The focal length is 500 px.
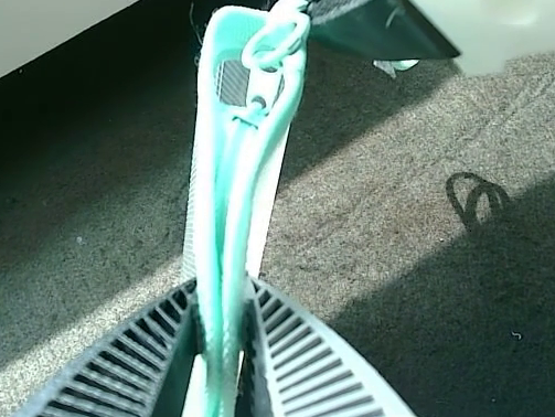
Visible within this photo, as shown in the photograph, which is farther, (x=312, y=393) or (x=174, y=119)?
(x=174, y=119)

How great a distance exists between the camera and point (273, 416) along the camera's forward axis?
87 millimetres

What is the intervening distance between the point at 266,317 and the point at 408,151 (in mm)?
277

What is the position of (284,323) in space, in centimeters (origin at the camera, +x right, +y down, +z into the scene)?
(0.1, 2.6, 11.1)

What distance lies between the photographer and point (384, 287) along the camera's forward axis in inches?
12.78

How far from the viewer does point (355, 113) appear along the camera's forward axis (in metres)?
0.388

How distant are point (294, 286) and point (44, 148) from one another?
0.237 m

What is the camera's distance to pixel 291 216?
0.353 metres

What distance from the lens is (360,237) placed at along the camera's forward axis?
34.3 centimetres

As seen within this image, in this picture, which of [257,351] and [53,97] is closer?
[257,351]

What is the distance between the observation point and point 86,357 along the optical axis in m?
0.097

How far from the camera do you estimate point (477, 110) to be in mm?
377

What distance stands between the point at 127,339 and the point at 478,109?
34.2cm

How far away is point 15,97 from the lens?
436 mm

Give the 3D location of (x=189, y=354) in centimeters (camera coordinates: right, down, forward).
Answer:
(-2.1, 3.4, 11.6)

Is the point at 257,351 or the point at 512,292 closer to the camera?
the point at 257,351

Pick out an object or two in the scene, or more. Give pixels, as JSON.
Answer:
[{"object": "pouch", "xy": [234, 174]}]

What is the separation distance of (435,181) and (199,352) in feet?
0.894
